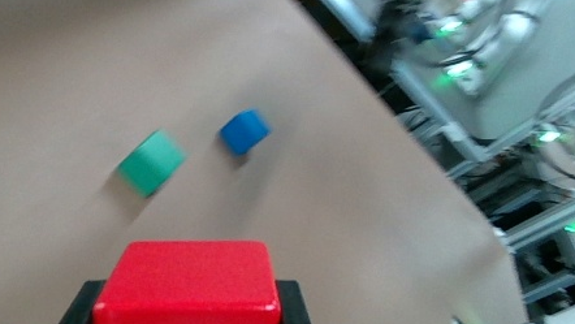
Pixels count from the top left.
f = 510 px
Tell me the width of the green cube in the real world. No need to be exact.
To grasp the green cube, the gripper must open about 0.05 meters.
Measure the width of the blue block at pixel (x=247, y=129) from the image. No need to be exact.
The real width of the blue block at pixel (x=247, y=129) is roughly 0.07 meters.
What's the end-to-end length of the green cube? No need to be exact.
From one end to the other, the green cube is roughly 0.07 meters.
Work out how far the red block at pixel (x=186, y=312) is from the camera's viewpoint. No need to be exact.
The range from the camera to the red block at pixel (x=186, y=312) is 0.13 meters.
